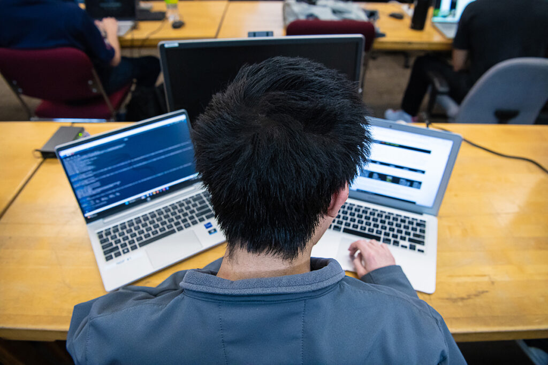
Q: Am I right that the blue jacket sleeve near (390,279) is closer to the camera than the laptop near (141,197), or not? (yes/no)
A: Yes.
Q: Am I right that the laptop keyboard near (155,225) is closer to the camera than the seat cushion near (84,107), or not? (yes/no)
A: Yes.
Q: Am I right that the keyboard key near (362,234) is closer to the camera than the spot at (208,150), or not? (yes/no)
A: No.
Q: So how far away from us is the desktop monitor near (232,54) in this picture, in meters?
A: It's roughly 0.927 m from the lens.
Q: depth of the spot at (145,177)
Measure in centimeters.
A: About 87.4 cm.
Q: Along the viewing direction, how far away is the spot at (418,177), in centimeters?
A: Around 86.0 cm.
